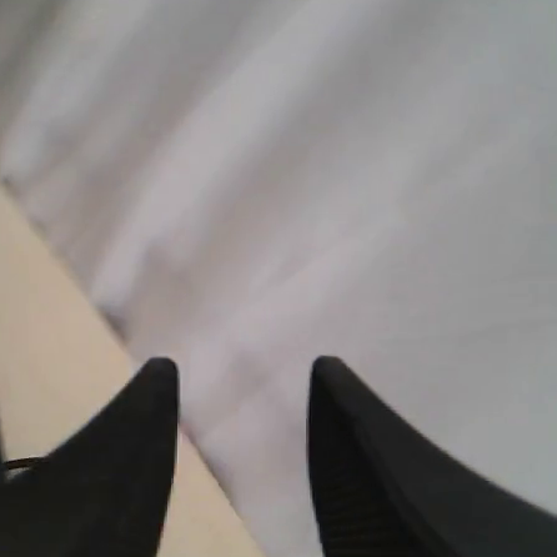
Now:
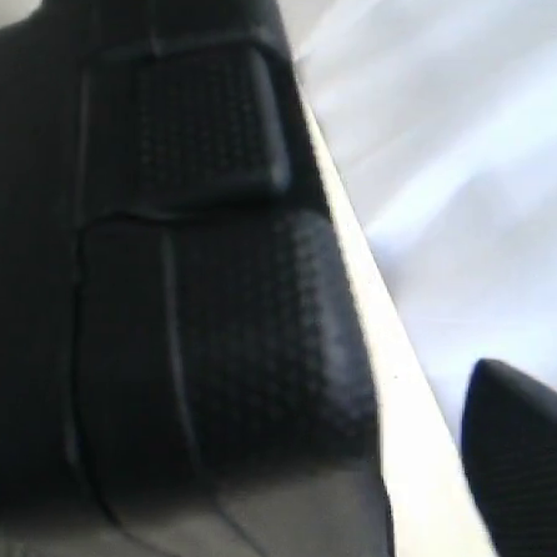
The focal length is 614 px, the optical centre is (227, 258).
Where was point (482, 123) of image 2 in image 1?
[140, 208]
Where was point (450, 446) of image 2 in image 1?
hidden
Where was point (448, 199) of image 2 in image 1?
[137, 262]
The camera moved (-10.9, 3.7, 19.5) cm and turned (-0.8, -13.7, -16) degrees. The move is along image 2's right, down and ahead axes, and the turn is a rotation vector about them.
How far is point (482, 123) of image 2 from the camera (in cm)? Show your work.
In image 1: (140, 208)
Lens distortion: small
Corrected for the turn = (140, 208) rotated by (0.8, 13.7, 16) degrees = (304, 198)
Shift in x = 304 - 482 = -178 px
Pixels from centre = 304 - 227 = 77 px
Depth = (focal length · move right - pixels from centre · move ahead) / shift = (614 · (-10.9) - 77 · 19.5) / (-178) = (-6692.6 - 1501.5) / (-178) = -8194.1 / (-178) = 46.0 cm
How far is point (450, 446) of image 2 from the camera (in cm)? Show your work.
In image 1: hidden, so can't triangulate
Depth by eye ≈ 47.1 cm
